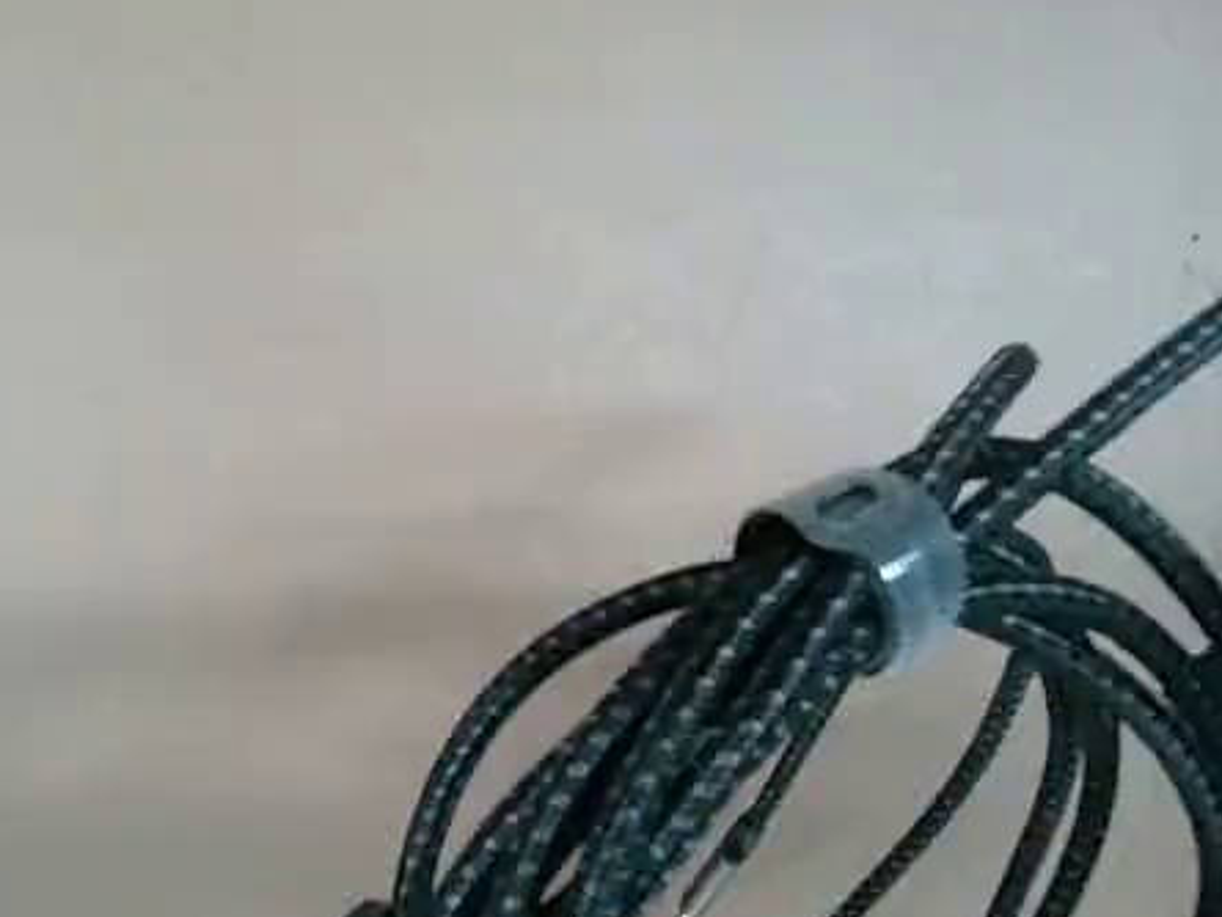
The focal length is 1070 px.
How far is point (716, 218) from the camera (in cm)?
30.9
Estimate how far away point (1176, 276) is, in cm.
32.6
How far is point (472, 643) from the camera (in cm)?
31.8
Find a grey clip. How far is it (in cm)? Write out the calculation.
Pixel: (865, 541)
Edges: (830, 478), (944, 630)
Size in the image = √((944 - 830)² + (630 - 478)²) = 190 px
True size ≈ 2.3 cm
Depth = focal length · true size / size in the image = 1070 · 2.3 / 190 = 13.0 cm
